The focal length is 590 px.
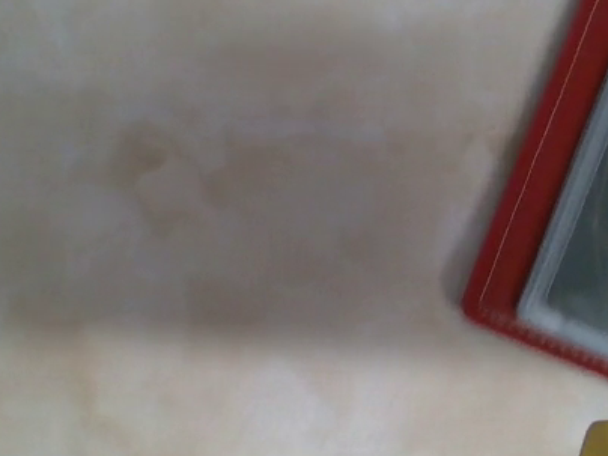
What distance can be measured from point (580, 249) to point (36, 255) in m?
0.137

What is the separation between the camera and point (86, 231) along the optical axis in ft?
0.494

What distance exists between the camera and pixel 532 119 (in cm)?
15.9

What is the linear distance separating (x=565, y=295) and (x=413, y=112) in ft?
0.197

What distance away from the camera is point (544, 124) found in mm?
153

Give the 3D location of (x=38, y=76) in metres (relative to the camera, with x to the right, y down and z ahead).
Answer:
(-0.069, -0.039, 0.150)

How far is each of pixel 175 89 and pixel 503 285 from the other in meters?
0.097

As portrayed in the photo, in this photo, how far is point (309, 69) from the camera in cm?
15.5

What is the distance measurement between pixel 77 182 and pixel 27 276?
0.089 ft

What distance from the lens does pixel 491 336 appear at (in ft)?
0.519

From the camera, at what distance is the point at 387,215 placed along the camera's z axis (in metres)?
0.156

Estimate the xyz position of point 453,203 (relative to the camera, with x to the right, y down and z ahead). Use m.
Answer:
(0.039, -0.006, 0.158)

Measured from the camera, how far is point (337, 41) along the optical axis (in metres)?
0.156

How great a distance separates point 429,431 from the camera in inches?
6.17

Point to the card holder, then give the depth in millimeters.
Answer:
(562,166), 152 millimeters
